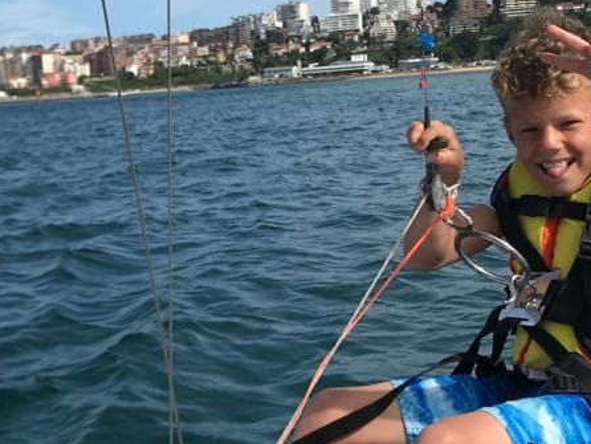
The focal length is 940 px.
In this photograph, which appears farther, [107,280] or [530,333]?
[107,280]

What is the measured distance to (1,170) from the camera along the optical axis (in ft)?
70.7

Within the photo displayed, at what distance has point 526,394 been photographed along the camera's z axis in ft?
7.48

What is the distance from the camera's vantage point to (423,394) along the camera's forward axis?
2.28 meters

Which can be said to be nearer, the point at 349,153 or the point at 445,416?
the point at 445,416

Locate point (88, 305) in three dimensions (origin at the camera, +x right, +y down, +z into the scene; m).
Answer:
(-1.66, 0.67, 7.40)

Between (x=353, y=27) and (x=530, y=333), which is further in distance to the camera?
(x=353, y=27)

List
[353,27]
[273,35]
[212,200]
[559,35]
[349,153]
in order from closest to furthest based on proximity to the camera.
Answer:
[559,35]
[353,27]
[212,200]
[349,153]
[273,35]

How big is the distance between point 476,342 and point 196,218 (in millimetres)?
9438

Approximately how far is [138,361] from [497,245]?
3.81 m

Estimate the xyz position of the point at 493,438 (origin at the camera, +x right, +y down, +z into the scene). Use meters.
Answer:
(0.38, 0.42, 1.87)

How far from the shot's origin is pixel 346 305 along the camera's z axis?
6653 millimetres

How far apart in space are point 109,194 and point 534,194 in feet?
42.9

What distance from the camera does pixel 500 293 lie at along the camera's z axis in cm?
663

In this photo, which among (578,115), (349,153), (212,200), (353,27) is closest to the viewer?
(578,115)

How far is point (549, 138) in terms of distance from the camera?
221cm

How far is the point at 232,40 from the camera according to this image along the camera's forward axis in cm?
4542

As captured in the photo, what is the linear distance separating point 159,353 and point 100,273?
9.25ft

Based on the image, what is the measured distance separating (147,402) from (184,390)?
0.22 metres

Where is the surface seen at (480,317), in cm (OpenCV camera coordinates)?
(115, 60, 605)

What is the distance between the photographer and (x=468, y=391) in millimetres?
2336

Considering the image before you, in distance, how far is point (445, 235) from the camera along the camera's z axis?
2.56 metres

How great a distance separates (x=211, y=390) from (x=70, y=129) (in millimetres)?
38110
